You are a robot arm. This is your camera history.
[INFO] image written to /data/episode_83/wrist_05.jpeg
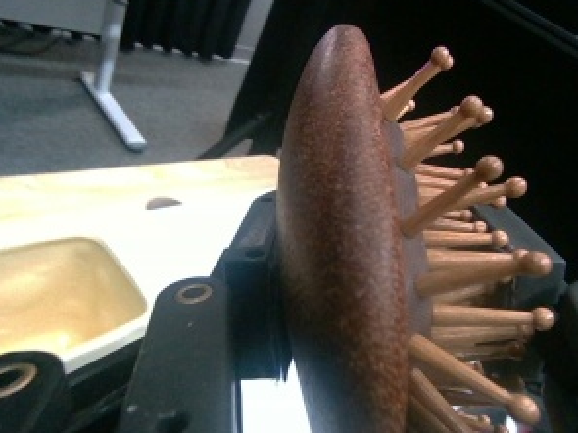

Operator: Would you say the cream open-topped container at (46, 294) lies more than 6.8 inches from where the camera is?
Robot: yes
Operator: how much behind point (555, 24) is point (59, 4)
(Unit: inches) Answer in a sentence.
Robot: My estimate is 20.6 inches.
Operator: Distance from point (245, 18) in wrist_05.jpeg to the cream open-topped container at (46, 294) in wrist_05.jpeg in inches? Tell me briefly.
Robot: About 97.9 inches, straight-line.
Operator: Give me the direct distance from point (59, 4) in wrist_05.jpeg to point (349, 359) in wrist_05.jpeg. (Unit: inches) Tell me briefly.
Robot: roughly 69.1 inches
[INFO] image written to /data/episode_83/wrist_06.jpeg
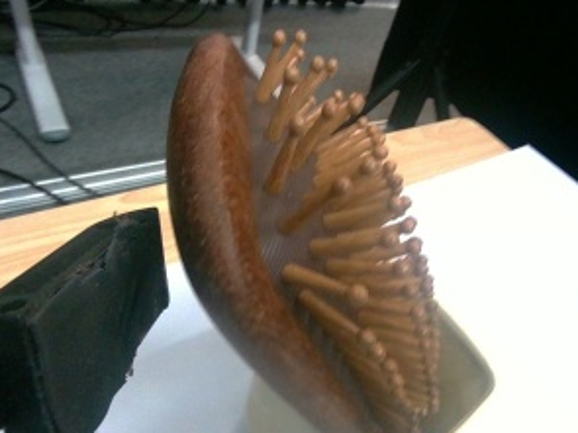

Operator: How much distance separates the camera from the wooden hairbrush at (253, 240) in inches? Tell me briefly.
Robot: Looks like 2.7 inches.
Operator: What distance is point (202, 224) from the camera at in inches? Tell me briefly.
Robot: About 2.5 inches.
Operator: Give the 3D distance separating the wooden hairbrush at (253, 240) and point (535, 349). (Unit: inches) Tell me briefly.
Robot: Estimated: 13.1 inches.
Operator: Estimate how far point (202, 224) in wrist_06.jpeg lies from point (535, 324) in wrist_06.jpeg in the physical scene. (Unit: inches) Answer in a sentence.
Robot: That's roughly 14.0 inches.
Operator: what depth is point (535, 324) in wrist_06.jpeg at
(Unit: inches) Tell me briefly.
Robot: Somewhere near 13.0 inches.
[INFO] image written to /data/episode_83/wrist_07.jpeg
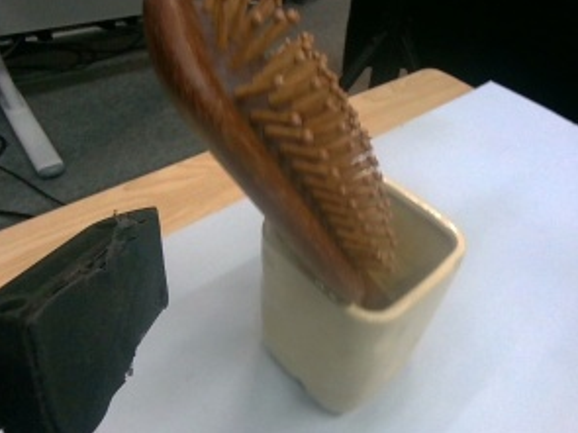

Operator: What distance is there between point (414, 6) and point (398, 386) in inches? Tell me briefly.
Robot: 55.4 inches
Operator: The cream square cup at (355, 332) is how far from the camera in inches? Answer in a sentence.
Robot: The cream square cup at (355, 332) sits about 7.1 inches away.
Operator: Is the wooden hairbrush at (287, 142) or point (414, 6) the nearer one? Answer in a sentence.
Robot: The wooden hairbrush at (287, 142) sits closer.
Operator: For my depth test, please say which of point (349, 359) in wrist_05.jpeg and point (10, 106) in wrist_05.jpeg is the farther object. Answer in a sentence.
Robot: Point (10, 106) in wrist_05.jpeg, it's more distant.
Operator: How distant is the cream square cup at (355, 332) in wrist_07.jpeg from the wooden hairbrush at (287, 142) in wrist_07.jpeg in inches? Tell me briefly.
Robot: Somewhere around 4.0 inches.
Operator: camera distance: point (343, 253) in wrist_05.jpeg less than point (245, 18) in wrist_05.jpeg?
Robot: yes
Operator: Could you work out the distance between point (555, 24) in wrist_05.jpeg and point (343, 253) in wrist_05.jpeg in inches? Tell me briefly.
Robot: Looks like 46.5 inches.
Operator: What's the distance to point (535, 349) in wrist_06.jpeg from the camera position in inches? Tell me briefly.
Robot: Somewhere near 12.4 inches.
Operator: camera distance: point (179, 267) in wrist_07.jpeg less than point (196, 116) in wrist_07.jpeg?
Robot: no
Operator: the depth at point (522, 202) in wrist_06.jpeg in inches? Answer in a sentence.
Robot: It's about 17.3 inches away.
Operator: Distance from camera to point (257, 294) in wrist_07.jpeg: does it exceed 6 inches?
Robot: yes
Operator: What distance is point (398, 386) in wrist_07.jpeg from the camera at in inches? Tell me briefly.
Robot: Approximately 10.3 inches.
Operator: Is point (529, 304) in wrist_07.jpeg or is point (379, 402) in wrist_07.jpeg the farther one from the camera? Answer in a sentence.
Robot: That would be point (529, 304) in wrist_07.jpeg.
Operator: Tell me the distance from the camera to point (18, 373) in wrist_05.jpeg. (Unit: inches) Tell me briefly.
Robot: 2.6 inches from the camera.
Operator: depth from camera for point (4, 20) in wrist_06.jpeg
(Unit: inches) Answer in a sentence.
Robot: The camera is 62.4 inches from point (4, 20) in wrist_06.jpeg.
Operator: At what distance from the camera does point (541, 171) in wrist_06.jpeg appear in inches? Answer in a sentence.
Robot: The camera is 19.2 inches from point (541, 171) in wrist_06.jpeg.
